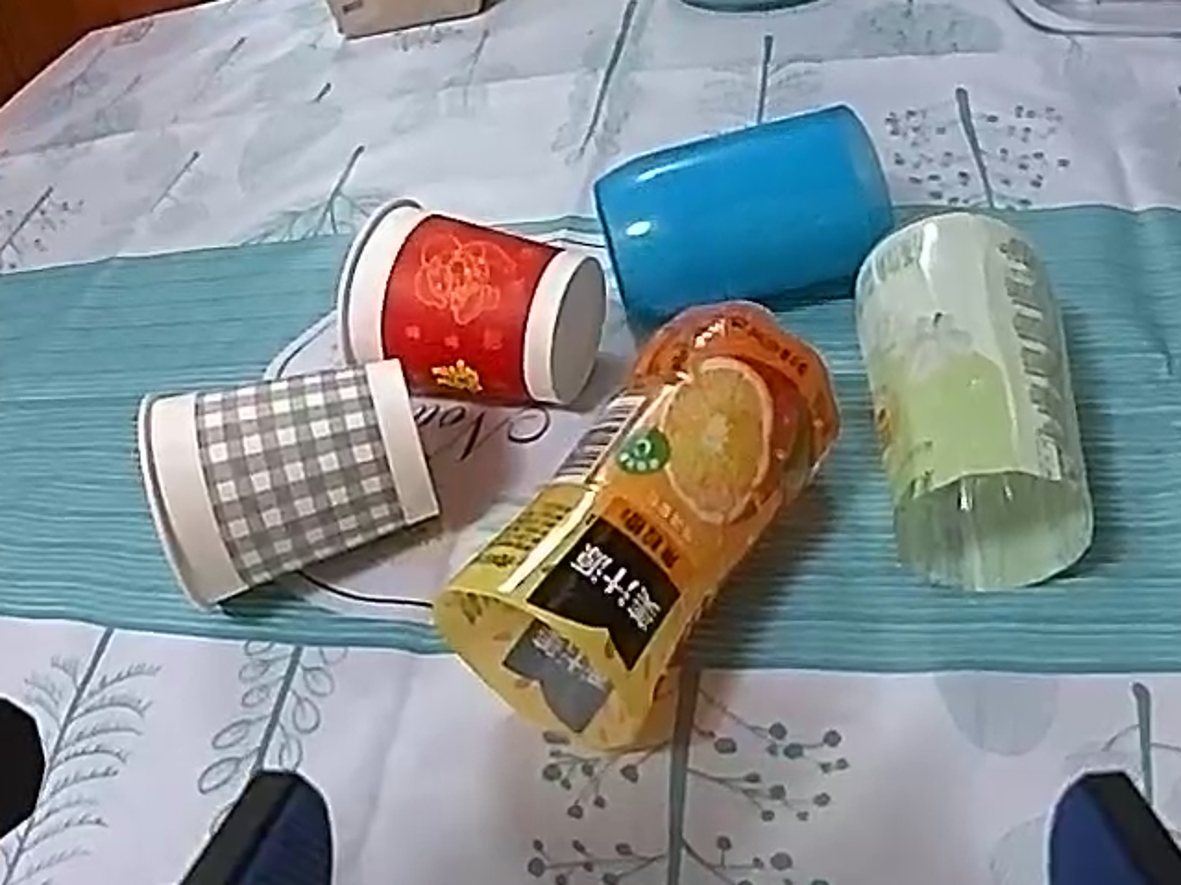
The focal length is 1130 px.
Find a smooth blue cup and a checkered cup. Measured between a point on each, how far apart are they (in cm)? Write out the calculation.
Smooth blue cup: at (782, 206), depth ≈ 39.5 cm
Checkered cup: at (291, 472), depth ≈ 33.0 cm
Difference in the image plane ≈ 18.2 cm
Depth difference = 39.5 - 33.0 = 6.5 cm
Straight-line distance = √(difference in the image plane² + depth difference²) = √(18.2² + 6.5²) = 19.3 cm
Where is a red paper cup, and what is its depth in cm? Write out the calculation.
Pixel: (485, 315)
Opposite edges: (446, 396), (493, 230)
Size in pixels = √((493 - 446)² + (396 - 230)²) = 173 px
Physical size ≈ 6.0 cm
Distance = focal length × physical size / size in pixels = 1130 × 6.0 / 173 = 39.2 cm
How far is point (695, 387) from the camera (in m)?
0.32
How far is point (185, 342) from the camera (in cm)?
47.6
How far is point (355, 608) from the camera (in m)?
0.35
